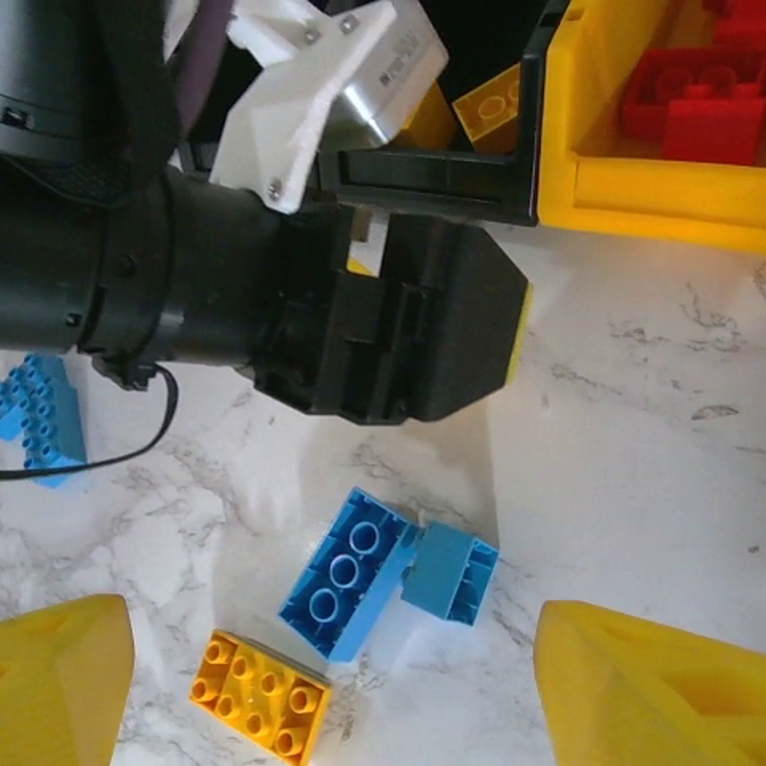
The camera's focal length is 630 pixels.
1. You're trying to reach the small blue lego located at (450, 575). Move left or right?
Right
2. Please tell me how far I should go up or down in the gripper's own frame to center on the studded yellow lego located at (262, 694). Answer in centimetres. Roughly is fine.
Down by 15 cm
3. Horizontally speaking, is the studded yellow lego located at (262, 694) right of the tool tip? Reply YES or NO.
NO
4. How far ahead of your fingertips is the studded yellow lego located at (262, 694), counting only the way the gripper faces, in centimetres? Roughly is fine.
Around 11 cm
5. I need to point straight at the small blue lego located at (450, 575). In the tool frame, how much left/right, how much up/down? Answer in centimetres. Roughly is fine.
Right by 4 cm; down by 8 cm
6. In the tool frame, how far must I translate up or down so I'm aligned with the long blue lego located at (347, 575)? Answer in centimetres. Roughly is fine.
Down by 11 cm
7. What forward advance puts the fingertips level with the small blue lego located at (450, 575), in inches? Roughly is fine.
Around 4 in
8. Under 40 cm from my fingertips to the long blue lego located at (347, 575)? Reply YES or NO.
YES
